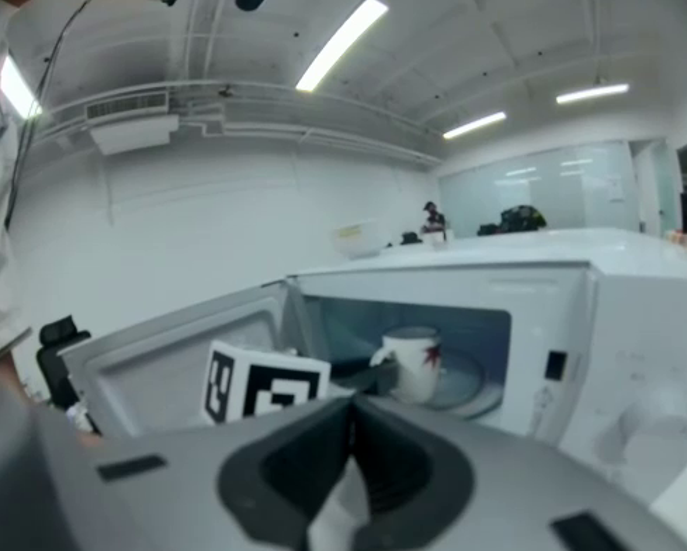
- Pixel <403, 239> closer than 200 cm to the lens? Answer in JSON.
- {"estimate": false}
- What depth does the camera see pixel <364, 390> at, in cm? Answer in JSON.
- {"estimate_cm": 18}
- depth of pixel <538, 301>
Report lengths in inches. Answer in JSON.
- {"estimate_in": 4}
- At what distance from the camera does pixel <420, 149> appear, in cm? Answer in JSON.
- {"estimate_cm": 449}
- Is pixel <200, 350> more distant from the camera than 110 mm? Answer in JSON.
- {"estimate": true}
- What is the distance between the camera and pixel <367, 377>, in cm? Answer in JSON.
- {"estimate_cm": 20}
